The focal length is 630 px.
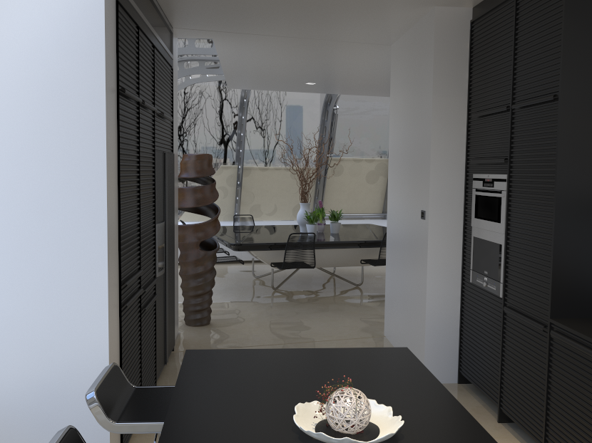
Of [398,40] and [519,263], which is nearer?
[519,263]

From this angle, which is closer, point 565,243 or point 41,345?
point 41,345

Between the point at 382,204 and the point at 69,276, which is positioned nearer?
the point at 69,276

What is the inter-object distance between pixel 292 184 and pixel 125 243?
8.22m

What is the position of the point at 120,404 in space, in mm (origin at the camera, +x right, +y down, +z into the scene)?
(-675, 708, 2432)

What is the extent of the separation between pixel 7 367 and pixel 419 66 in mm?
3758

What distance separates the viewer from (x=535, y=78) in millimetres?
3748

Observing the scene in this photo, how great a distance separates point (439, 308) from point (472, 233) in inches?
26.0

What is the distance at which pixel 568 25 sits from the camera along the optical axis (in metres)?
3.40

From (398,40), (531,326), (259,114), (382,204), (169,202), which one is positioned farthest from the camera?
(382,204)

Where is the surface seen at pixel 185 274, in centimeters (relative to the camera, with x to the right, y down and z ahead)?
(-115, 56, 660)

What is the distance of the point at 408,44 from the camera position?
18.2 feet

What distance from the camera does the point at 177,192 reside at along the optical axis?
20.0 ft

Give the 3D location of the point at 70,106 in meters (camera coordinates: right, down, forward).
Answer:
(-1.12, -0.57, 3.13)

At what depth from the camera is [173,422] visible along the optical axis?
2000mm

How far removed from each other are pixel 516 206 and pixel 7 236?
2.96m

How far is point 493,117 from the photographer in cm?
435

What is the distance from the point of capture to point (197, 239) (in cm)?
652

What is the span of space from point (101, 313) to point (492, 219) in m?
2.62

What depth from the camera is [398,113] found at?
5.91 metres

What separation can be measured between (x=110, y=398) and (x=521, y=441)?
106 inches

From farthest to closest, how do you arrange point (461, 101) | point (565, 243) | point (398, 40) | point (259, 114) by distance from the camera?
point (259, 114)
point (398, 40)
point (461, 101)
point (565, 243)

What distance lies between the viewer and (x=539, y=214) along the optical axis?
3682 millimetres
